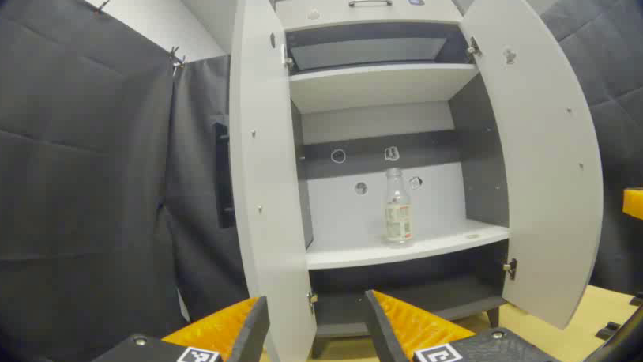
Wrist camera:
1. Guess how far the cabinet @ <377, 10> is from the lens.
Roughly 0.529 m from the viewpoint.
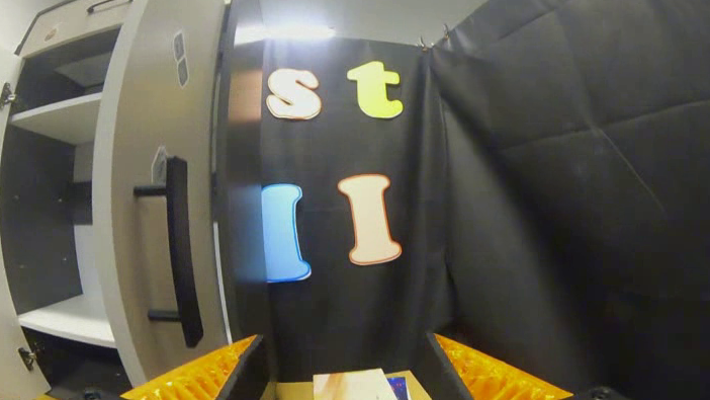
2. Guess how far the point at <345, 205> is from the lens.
Roughly 0.932 m from the viewpoint.
